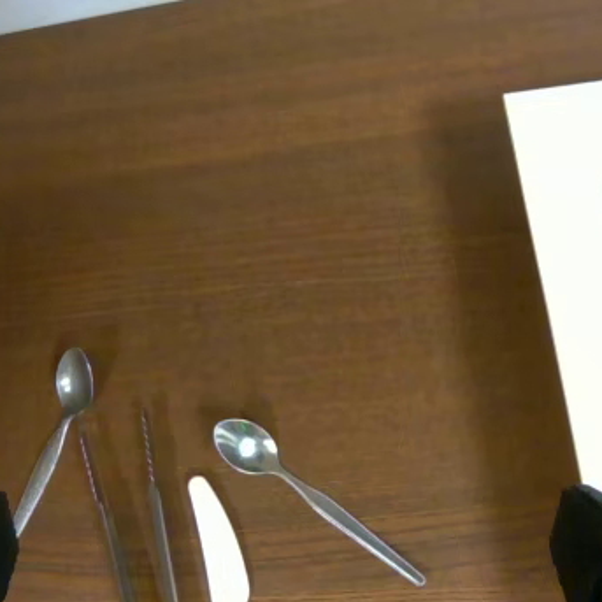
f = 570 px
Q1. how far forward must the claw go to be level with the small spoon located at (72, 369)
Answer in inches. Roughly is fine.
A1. 9 in.

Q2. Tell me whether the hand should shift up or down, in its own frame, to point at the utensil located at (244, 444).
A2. Down.

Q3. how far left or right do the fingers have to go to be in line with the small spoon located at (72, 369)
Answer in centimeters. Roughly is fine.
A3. Left by 13 cm.

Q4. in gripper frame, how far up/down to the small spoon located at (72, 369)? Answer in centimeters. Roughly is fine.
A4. Down by 11 cm.

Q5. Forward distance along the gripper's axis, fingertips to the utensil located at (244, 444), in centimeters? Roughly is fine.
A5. 20 cm.

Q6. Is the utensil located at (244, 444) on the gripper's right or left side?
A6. Left.

